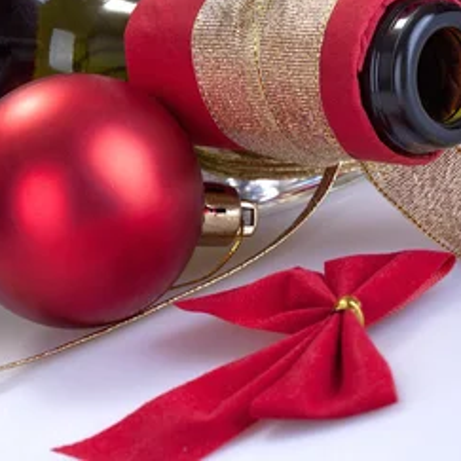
I'm wondering how far the red glitter bauble at pixel (76, 200) is from the red velvet ribbon band at pixel (334, 67). (in metres) A rough figure will do. -> 0.06
